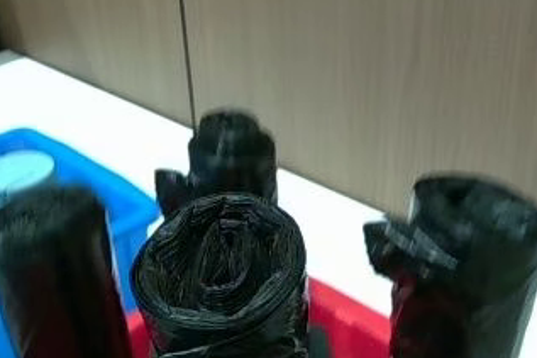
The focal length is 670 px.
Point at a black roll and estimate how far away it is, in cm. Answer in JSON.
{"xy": [221, 274], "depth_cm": 14.1}
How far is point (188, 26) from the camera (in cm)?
60.5
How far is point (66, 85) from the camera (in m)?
0.779
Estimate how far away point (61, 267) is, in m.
0.221
